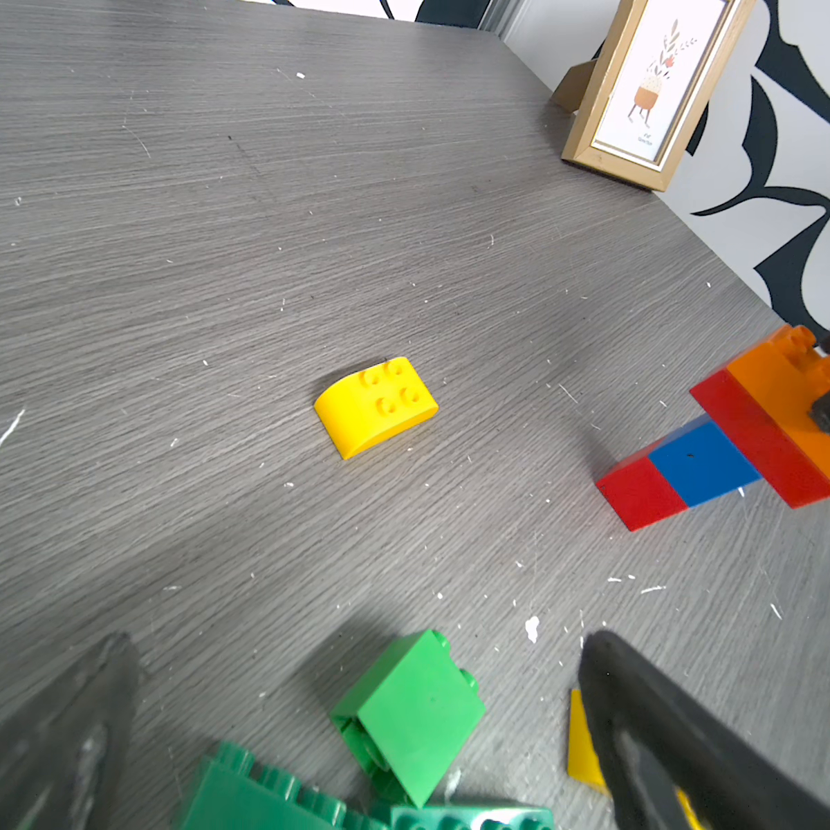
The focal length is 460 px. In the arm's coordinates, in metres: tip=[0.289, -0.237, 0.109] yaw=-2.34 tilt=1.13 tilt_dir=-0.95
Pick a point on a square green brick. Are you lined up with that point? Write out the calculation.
Square green brick: pixel (416, 711)
Where the gripper would land if it went straight down: (259, 704)
Offset right in the image ≈ 0.046 m
Offset up in the image ≈ -0.003 m
Image right, in the arm's axes = (cos(yaw), sin(yaw)) = (cos(-2.34), sin(-2.34)) = (-0.696, -0.718)
Image up, in the arm's axes = (-sin(yaw), cos(yaw)) = (0.718, -0.696)
Move = offset right × image right + offset up × image up = 0.046 × (-0.696, -0.718) + (-0.003) × (0.718, -0.696) = (-0.034, -0.031) m
New position = tip + move = (0.289, -0.237) + (-0.034, -0.031) = (0.255, -0.268) m
Length of the move = √((-0.034)² + (-0.031)²) = 0.046 m
Lined up (within 0.02 m)? 0.046 ≥ 0.02, so no
